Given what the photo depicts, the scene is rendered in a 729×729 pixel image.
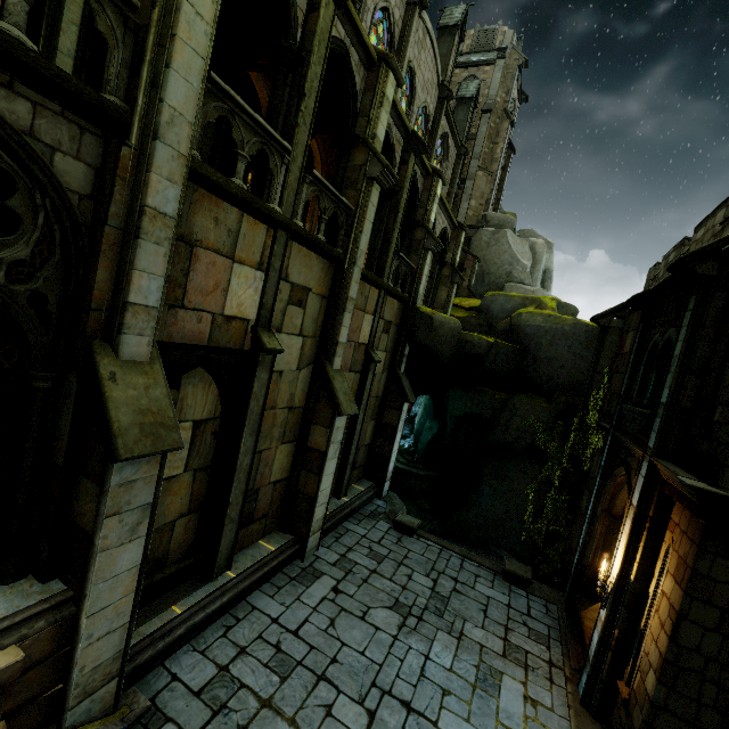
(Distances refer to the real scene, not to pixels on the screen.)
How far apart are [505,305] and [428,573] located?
15.4 m

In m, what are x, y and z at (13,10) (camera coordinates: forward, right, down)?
(3.75, -3.61, -3.63)

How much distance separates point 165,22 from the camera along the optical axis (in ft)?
15.5

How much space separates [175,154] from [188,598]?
827 centimetres

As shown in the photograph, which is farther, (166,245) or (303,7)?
(303,7)

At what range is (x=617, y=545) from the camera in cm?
803

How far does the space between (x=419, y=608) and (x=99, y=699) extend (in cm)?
703

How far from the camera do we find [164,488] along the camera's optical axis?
22.5 ft

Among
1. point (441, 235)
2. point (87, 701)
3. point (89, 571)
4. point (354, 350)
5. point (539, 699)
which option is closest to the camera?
point (89, 571)

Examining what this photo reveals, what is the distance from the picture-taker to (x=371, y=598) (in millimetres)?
9648

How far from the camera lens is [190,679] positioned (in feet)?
21.4

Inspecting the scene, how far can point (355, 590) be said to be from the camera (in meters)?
9.81

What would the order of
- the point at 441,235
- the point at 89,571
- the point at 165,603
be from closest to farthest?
the point at 89,571 < the point at 165,603 < the point at 441,235

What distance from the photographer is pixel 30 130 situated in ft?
13.5

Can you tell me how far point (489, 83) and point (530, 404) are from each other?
27670 mm

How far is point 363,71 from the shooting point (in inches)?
394

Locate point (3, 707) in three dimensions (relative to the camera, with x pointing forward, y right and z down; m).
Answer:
(4.44, -4.39, 4.18)

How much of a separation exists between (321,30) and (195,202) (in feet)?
16.5

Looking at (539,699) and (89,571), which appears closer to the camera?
(89,571)

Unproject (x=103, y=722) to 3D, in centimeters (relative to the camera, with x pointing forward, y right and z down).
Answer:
(543, -390, 534)

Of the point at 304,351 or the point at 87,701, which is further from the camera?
the point at 304,351

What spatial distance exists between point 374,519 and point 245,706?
8001 millimetres

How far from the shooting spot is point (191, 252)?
6.23 meters
